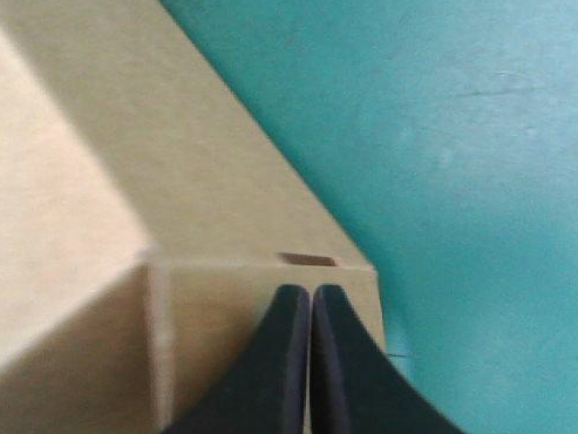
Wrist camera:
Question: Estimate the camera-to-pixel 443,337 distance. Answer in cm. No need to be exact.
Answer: Approx. 25 cm.

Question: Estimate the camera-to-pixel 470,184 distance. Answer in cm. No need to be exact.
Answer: Approx. 25 cm.

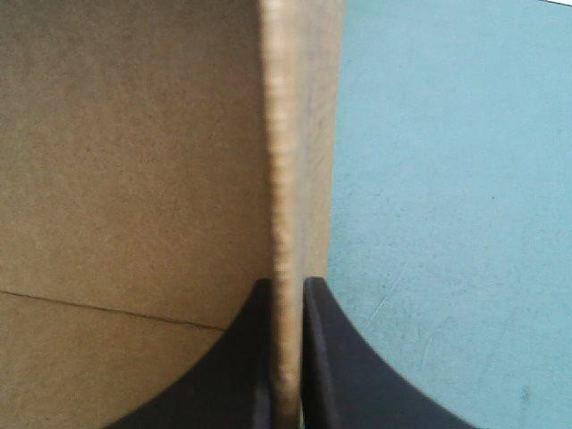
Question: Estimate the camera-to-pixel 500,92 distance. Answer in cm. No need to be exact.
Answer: Approx. 40 cm.

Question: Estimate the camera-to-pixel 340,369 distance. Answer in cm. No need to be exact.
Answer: Approx. 8 cm.

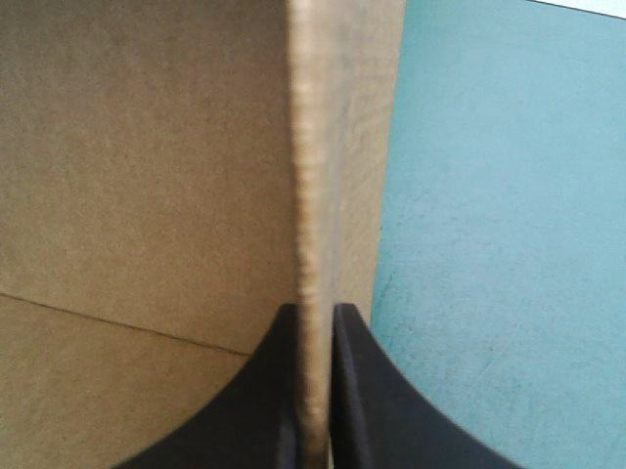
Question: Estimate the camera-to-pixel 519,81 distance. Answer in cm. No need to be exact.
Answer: Approx. 41 cm.

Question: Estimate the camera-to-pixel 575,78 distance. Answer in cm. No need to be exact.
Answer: Approx. 40 cm.

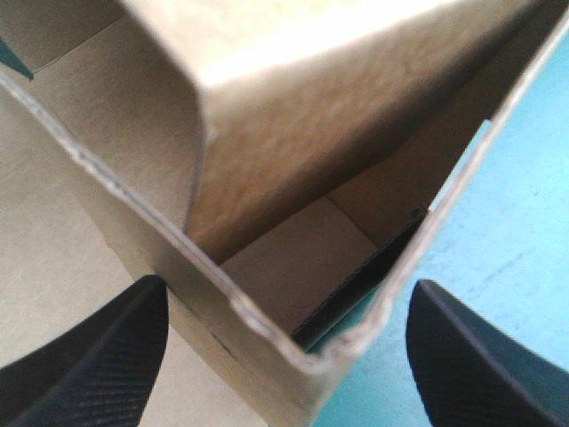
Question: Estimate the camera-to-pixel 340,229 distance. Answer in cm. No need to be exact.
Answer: Approx. 26 cm.

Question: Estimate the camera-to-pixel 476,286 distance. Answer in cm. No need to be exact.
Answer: Approx. 24 cm.

